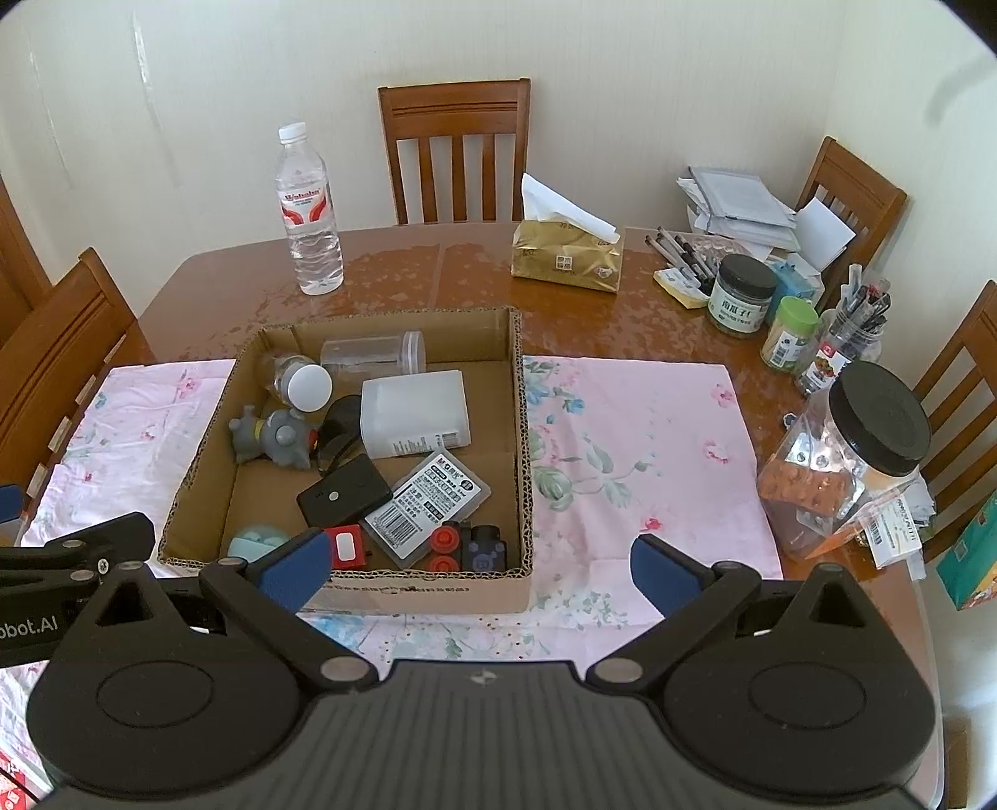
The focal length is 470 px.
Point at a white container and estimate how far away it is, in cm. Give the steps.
Location: (410, 414)
Edge pixels: (360, 420), (466, 407)
Span in pixels = √((466 − 360)² + (420 − 407)²) = 107 px
True span ≈ 8.3 cm
Depth = focal length × true span ÷ span in pixels = 470 × 8.3 ÷ 107 = 36.5 cm
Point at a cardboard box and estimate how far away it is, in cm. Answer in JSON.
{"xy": [219, 499], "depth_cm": 33.6}
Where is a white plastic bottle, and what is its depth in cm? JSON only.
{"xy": [303, 181], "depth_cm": 44.3}
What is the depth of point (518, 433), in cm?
32.0
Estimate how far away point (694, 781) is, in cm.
3.4
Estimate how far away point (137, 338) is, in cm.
53.9
